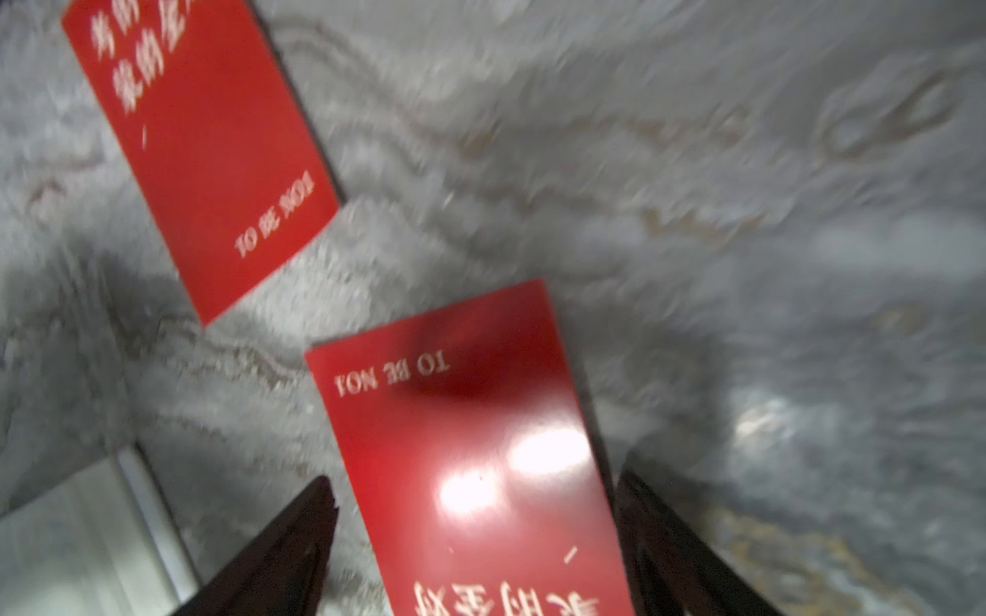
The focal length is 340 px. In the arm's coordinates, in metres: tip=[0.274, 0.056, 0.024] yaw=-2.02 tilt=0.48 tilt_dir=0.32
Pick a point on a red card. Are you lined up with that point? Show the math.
Red card: at (450, 399)
Spot straight below the gripper: (497, 464)
Error right in the picture ≈ -0.016 m
Error up in the picture ≈ 0.019 m
Picture right, in the arm's axes = (cos(yaw), sin(yaw)) = (cos(-2.02), sin(-2.02)) = (-0.434, -0.901)
Picture up, in the arm's axes = (-sin(yaw), cos(yaw)) = (0.901, -0.434)
Move = error right × picture right + error up × picture up = -0.016 × (-0.434, -0.901) + 0.019 × (0.901, -0.434) = (0.024, 0.006) m
Target = tip + move = (0.274, 0.056) + (0.024, 0.006) = (0.298, 0.062) m
Distance to move = √(0.024² + 0.006²) = 0.025 m
Lined up (within 0.02 m)? 0.025 ≥ 0.02, so no
